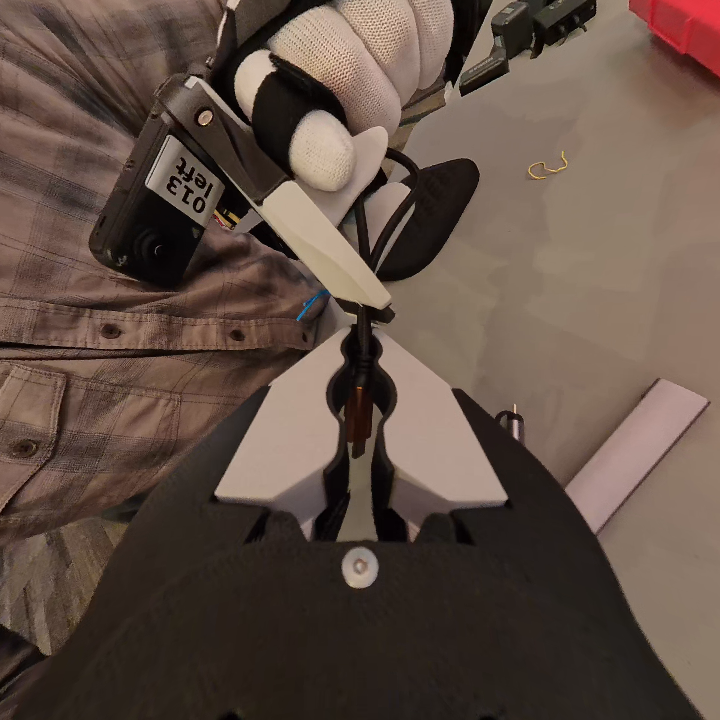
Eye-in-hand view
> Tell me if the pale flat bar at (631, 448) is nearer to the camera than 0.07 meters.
no
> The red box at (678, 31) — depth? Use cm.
24.7 centimeters
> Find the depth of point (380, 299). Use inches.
4.3 inches
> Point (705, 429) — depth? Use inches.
5.8 inches
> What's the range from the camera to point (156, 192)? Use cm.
16.0 centimeters
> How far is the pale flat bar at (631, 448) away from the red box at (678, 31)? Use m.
0.351 meters
